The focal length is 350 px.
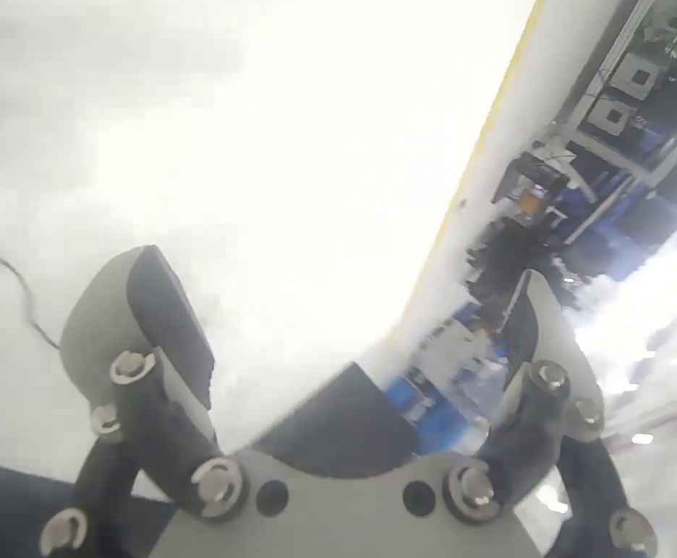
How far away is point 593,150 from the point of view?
2614 millimetres

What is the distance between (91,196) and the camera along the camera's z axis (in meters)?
0.185

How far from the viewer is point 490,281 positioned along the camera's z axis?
4.376 m

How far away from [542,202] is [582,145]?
56.7 cm

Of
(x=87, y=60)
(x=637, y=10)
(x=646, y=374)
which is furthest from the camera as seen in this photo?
(x=646, y=374)

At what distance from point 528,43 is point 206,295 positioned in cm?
217.3

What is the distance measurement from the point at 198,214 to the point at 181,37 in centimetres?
11.2

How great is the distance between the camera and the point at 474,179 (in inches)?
98.76

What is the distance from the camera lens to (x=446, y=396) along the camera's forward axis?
684.1 cm

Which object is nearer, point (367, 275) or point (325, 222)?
point (325, 222)

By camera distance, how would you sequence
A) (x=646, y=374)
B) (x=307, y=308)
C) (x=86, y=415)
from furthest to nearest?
(x=646, y=374) → (x=307, y=308) → (x=86, y=415)

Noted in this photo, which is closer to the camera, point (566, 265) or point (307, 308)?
point (307, 308)

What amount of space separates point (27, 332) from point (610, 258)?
491.1 centimetres

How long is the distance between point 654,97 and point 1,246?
3.640 metres

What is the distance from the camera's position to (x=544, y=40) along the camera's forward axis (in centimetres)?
175.2

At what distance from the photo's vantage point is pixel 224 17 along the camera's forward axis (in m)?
0.165

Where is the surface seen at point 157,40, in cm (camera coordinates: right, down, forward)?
(-8.6, -11.2, 15.4)

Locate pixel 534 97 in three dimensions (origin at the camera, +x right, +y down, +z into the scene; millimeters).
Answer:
(1333, -1232, 2186)

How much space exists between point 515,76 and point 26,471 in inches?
93.96

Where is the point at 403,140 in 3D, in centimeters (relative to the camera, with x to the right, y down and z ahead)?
(6.6, -14.1, 34.2)

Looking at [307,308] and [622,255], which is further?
[622,255]

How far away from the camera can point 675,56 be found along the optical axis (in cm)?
208.0

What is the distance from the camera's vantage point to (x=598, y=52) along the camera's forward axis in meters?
2.370
